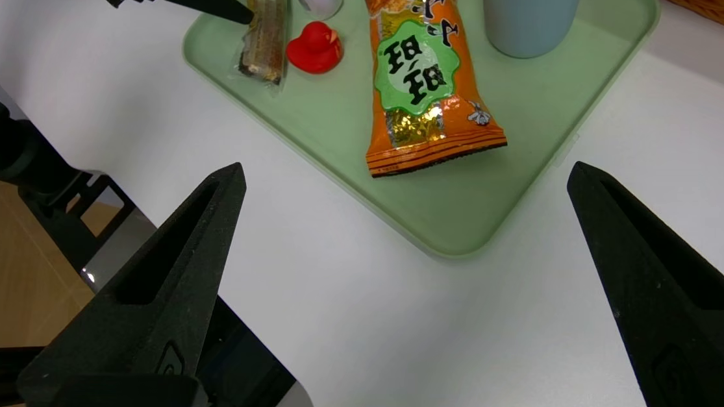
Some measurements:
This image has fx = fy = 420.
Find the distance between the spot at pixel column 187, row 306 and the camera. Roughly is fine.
9 cm
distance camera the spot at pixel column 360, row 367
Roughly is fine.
32 cm
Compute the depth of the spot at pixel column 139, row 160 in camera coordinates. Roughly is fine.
44 cm
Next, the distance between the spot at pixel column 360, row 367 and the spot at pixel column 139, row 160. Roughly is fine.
31 cm
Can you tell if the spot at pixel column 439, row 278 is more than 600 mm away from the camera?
nope
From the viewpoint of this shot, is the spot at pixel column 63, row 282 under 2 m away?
yep
